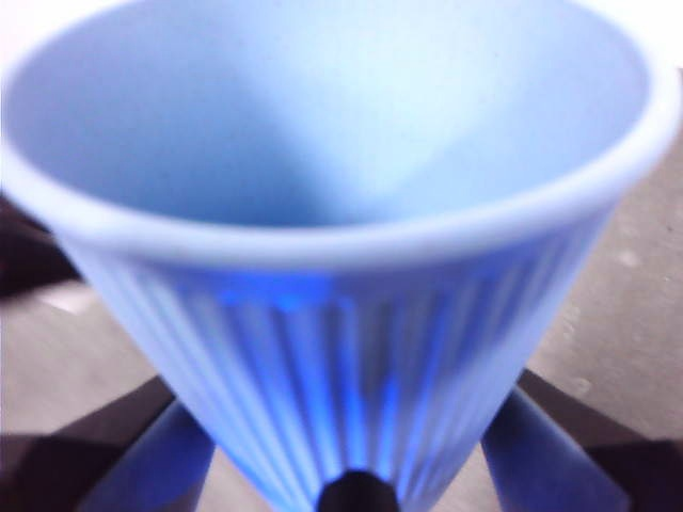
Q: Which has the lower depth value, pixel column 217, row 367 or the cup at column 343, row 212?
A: It's pixel column 217, row 367.
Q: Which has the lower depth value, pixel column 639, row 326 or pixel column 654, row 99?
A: It's pixel column 654, row 99.
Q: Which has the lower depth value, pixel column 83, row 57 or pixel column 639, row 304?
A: It's pixel column 83, row 57.
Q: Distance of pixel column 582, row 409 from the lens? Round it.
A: Roughly 8 cm from the viewpoint.
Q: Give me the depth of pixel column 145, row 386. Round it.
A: 9 cm.
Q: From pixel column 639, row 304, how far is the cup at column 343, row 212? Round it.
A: Just about 37 cm.
